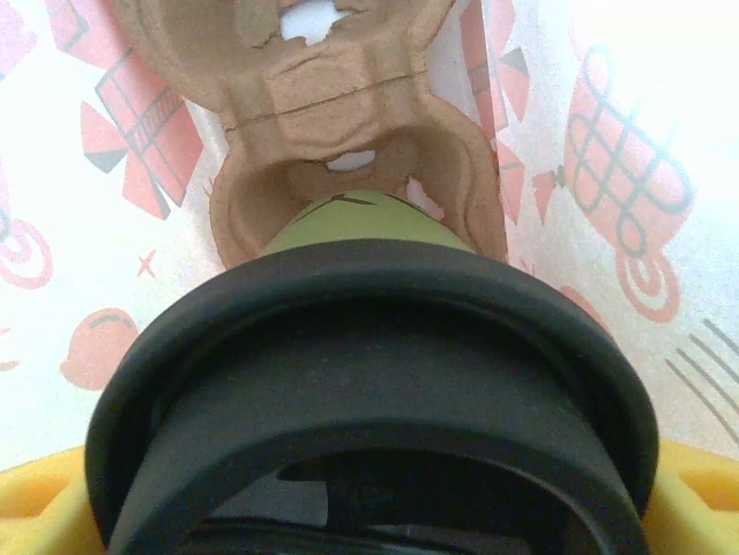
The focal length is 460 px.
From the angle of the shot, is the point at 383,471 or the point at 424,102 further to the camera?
the point at 424,102

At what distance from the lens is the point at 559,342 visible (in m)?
0.060

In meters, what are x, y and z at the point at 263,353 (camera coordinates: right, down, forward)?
(-0.013, 0.009, 0.057)

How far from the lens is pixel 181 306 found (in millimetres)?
60

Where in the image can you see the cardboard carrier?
[336,116]

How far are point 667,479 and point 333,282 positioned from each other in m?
0.058

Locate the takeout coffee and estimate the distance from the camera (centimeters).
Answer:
(370, 370), 5.1 centimeters

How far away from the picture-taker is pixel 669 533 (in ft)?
0.194

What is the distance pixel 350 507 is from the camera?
0.199 ft

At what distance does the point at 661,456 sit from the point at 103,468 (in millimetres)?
87

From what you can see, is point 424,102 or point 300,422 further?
point 424,102

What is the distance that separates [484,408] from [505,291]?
0.015 m

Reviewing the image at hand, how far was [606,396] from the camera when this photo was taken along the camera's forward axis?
0.064 meters

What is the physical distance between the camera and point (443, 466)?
0.063m

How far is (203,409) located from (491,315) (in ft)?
0.126

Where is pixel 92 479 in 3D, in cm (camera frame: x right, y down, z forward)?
(-4.1, 3.0, 6.8)

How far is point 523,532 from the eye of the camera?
6.7cm

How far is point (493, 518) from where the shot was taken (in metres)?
0.064
